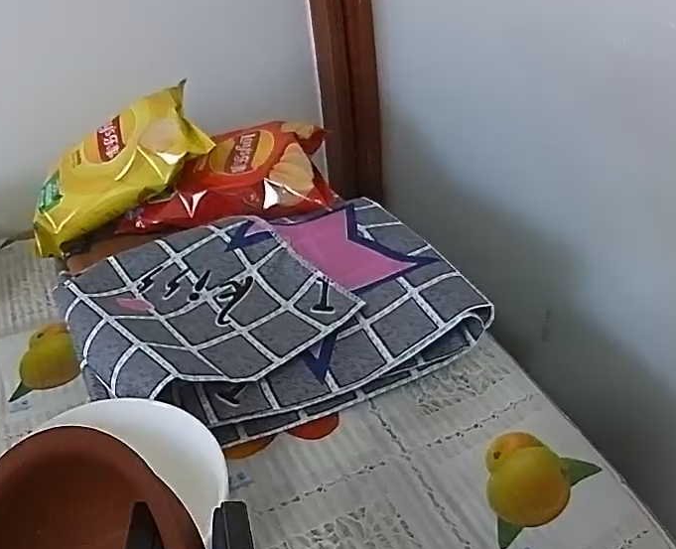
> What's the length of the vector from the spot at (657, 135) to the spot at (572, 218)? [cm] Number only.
12.3
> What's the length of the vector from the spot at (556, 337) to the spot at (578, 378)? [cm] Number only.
4.4
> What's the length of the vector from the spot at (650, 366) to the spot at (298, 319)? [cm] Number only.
29.2
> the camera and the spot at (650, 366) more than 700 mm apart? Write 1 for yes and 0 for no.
0
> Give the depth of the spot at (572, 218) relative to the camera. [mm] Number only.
497
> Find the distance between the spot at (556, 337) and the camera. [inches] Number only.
21.8
